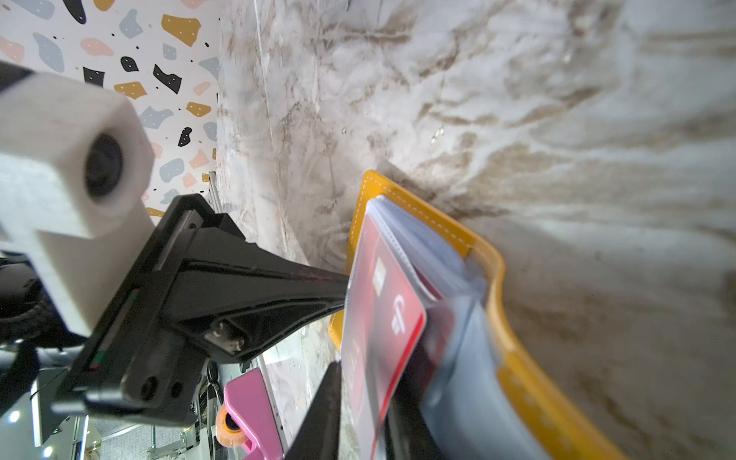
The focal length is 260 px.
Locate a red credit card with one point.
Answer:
(382,318)

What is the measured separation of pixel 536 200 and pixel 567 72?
1.17 inches

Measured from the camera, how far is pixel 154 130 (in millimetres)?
496

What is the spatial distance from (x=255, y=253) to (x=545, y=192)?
12.0 cm

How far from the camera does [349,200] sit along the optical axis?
143 millimetres

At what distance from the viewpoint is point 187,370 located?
128 mm

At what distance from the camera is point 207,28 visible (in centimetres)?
44.5

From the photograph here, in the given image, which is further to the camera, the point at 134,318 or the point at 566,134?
the point at 134,318

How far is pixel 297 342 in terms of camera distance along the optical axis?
219 mm

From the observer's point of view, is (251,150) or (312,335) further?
(251,150)

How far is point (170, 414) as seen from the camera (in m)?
0.117

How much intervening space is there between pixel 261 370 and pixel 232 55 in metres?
0.383

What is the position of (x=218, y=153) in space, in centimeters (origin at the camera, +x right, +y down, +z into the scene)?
(-26.9, -12.7, 48.1)

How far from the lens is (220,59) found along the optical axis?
1.338ft

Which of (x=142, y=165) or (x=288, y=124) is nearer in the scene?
(x=142, y=165)

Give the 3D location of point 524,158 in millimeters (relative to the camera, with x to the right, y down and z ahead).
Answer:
(45, -18, 72)

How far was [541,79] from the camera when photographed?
0.223 ft

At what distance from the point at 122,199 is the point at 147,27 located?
0.508 metres
